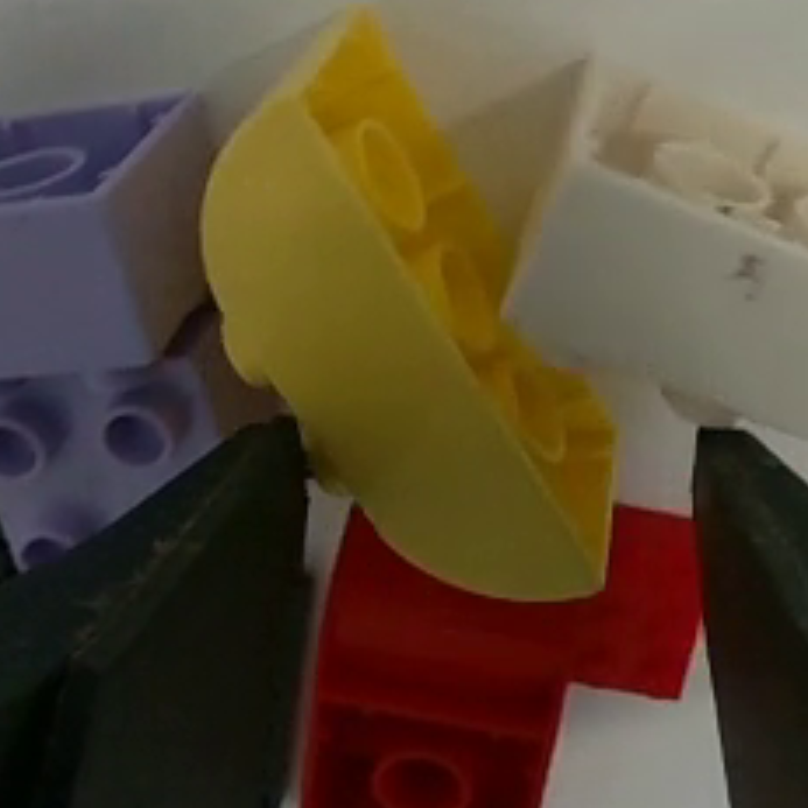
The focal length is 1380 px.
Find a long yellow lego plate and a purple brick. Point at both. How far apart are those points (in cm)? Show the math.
Long yellow lego plate: at (351, 246), depth ≈ 13.1 cm
Purple brick: at (33, 246), depth ≈ 13.8 cm
Difference in the image plane ≈ 3.3 cm
Depth difference = 13.8 − 13.1 = 0.7 cm
Distance = √(difference in the image plane² + depth difference²) = √(3.3² + 0.7²) = 3.4 cm
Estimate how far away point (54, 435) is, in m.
0.157
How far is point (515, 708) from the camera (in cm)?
17.2
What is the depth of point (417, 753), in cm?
17.6
